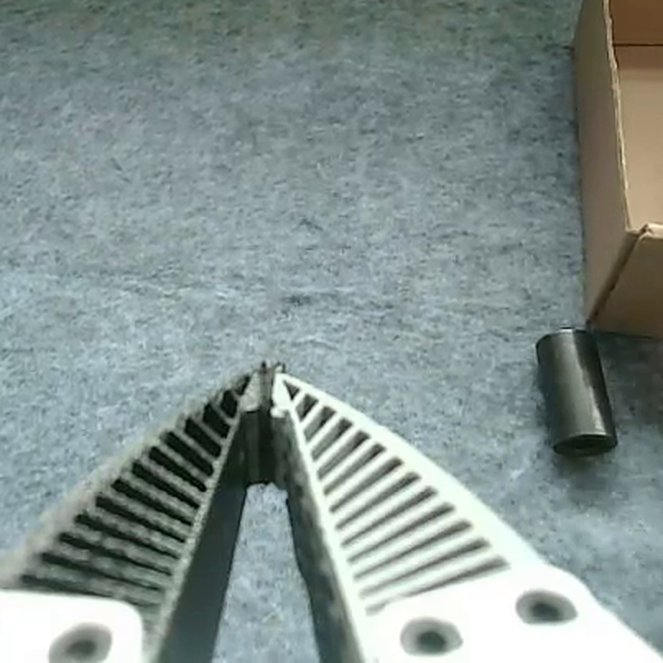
Prompt: Tell me how wide the loose sleeve is. Give it in inches. Leave out the unit.
Response: 0.7

Prompt: If you measured the loose sleeve with a tape, what would you get along its longest side (inches)? Leave out the unit.
Response: 1.5

Prompt: Please determine how far apart the box seen at [609, 119] and the loose sleeve seen at [574, 392] are. Give it in inches. Leave out the unit.
Response: 3.4

